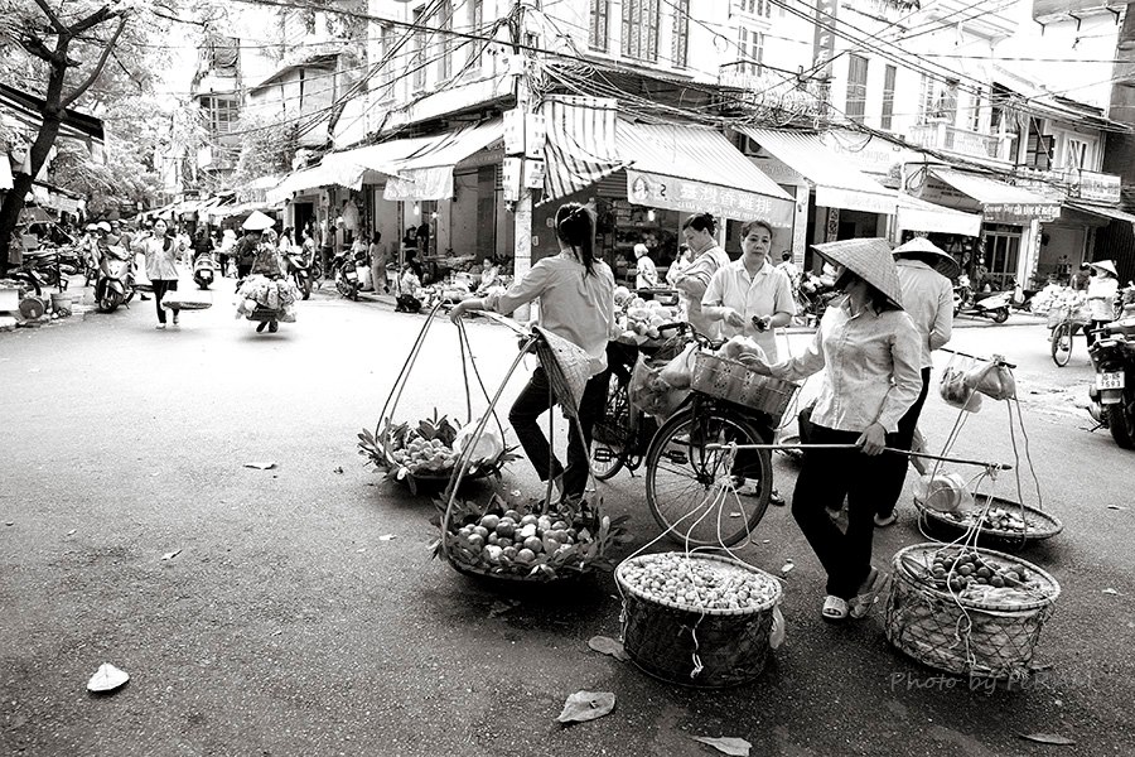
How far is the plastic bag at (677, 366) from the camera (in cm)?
427.0
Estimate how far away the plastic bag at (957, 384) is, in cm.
455.1
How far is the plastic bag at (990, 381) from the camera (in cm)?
429.3
